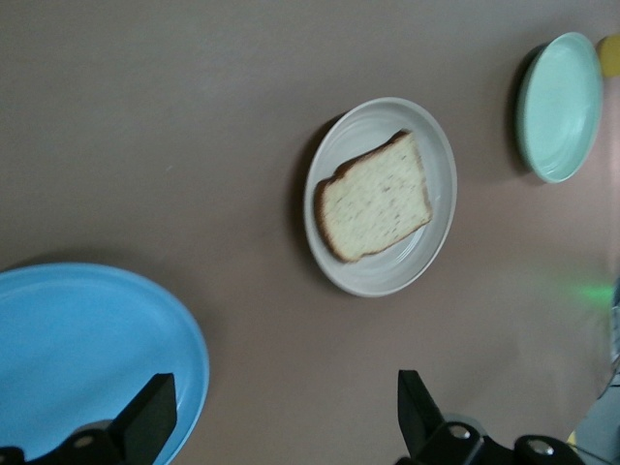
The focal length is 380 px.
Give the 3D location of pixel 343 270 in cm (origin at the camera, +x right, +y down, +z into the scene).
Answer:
(3.1, 3.4, 37.8)

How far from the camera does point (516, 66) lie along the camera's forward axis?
0.493 meters

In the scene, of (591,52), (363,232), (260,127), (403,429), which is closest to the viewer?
(403,429)

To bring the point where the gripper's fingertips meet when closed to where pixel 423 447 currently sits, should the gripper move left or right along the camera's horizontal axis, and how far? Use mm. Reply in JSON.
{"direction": "right", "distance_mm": 40}

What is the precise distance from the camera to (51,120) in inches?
9.69

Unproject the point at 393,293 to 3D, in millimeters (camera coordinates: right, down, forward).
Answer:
(95, 66, 442)

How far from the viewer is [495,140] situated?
49.6 centimetres

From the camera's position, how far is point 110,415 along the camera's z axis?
0.288 m

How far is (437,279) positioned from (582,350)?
1.660 feet

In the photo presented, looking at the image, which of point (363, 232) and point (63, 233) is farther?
point (363, 232)

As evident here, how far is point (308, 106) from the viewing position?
0.343m

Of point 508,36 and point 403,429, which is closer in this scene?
point 403,429

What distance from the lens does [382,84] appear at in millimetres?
383

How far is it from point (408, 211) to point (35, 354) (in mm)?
346

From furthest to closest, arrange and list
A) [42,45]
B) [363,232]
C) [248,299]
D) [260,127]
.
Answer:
[363,232]
[248,299]
[260,127]
[42,45]

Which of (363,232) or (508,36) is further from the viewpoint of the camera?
(508,36)

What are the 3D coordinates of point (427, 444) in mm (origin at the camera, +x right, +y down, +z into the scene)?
(31, 56, 101)

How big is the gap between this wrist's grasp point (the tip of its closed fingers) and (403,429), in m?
0.051

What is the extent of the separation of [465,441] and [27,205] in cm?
28.3

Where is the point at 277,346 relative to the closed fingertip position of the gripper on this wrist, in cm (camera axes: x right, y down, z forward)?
(-2.5, 4.6, 20.5)

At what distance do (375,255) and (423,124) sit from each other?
14.9 centimetres

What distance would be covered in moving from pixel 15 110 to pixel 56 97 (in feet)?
0.082

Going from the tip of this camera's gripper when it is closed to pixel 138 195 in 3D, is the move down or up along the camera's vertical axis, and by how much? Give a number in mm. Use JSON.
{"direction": "up", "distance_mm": 93}

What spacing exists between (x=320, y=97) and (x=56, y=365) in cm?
30.2

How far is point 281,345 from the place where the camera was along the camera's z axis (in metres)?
0.371

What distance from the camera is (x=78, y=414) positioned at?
27.6 cm

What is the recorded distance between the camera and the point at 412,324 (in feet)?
1.536
